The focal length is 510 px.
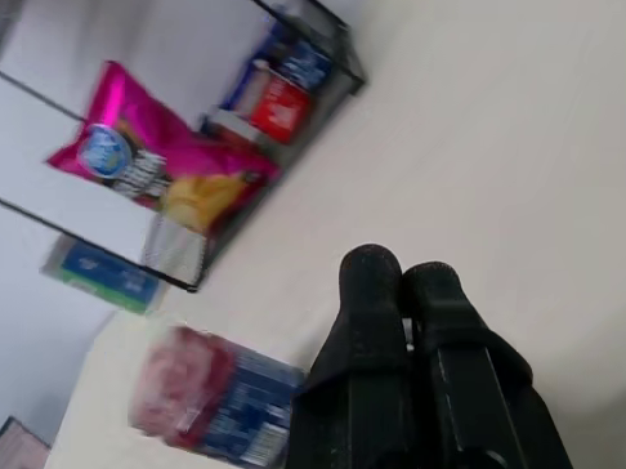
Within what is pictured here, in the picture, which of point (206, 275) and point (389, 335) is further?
point (206, 275)

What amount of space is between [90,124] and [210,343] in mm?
329

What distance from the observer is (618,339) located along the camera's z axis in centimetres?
14.2

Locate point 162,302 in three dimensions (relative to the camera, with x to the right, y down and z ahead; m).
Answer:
(-0.195, 0.089, 0.677)

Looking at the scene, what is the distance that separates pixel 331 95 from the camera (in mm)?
500

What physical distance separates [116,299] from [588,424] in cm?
62.8

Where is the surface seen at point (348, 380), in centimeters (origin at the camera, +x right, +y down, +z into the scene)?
(0.5, 1.9, 6.4)

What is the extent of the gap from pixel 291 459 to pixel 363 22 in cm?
53.0

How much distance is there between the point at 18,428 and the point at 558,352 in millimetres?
1153

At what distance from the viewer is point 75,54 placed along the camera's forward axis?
2.076 ft

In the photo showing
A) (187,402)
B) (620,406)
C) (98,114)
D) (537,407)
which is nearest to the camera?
(537,407)

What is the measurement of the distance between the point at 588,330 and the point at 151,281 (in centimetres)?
61.1

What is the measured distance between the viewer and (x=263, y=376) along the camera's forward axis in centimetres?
24.9

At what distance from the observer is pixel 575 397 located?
14.4cm

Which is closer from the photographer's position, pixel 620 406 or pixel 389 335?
pixel 389 335

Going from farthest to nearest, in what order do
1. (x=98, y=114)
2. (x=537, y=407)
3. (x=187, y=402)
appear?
(x=98, y=114) > (x=187, y=402) > (x=537, y=407)

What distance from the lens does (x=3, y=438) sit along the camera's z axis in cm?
106.4

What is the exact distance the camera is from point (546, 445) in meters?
0.059

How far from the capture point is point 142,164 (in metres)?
0.493

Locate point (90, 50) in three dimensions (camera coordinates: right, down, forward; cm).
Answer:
(-26.4, -21.9, 63.0)

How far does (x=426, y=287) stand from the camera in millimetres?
86

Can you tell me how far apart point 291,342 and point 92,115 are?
0.309 meters
